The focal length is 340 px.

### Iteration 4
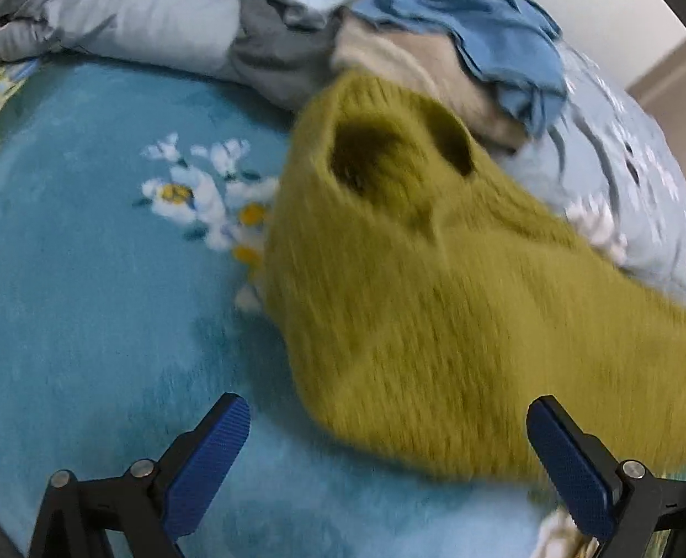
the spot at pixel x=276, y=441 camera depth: 17.8 centimeters
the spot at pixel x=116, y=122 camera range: 22.8 centimeters

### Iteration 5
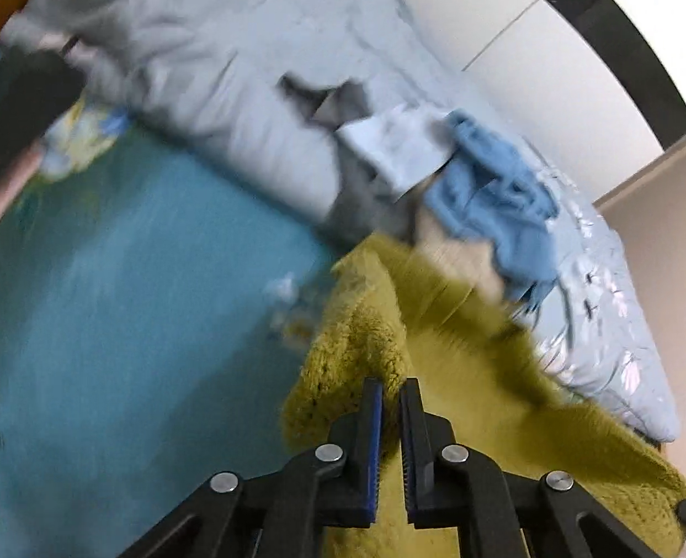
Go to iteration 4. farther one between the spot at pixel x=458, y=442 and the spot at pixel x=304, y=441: the spot at pixel x=304, y=441
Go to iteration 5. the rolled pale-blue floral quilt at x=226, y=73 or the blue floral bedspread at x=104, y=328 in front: the blue floral bedspread
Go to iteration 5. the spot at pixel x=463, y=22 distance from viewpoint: 112.6 centimeters
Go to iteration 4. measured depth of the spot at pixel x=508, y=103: 22.9 centimeters
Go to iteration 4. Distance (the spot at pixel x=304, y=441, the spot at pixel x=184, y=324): 9.9 centimeters
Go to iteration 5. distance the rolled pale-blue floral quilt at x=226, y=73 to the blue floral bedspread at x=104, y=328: 31.1 centimeters
